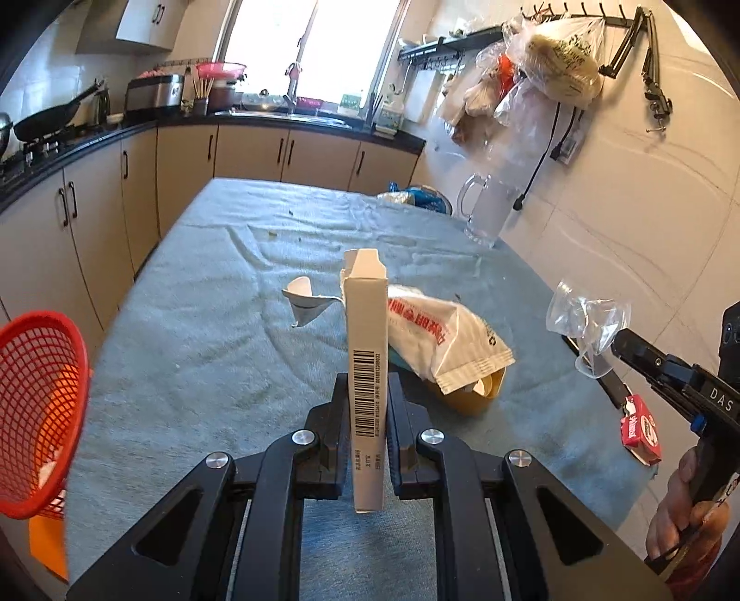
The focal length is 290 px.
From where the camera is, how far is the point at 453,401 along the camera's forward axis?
0.222m

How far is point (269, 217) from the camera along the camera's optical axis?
40.3cm

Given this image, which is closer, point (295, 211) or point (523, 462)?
point (523, 462)

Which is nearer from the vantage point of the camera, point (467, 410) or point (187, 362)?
point (187, 362)

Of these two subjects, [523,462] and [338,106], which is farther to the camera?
[338,106]

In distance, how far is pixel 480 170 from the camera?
0.947m

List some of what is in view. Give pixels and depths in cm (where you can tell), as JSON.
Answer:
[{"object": "torn white paper scrap", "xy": [305, 303]}, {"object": "yellow bowl", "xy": [477, 393], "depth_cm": 20.6}, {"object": "glass pitcher", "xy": [486, 213]}, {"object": "tall white carton box", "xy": [366, 352], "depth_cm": 9.4}, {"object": "grey-blue cloth", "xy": [208, 333], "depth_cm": 21.0}, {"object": "red mesh basket", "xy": [35, 407]}]

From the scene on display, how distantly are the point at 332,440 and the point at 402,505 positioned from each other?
0.116 meters

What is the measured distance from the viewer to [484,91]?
754mm

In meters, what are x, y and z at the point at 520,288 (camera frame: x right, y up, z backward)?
(0.282, 0.035, -0.473)

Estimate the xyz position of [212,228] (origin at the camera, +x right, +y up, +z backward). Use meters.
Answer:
(-0.213, 0.109, -0.335)

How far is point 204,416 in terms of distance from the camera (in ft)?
0.516

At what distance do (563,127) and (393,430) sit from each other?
0.913 meters

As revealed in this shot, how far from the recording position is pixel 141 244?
1104mm

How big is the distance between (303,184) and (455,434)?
1.447 m

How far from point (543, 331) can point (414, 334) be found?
0.301m

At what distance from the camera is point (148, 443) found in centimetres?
12.5

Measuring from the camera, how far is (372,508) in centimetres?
11.0
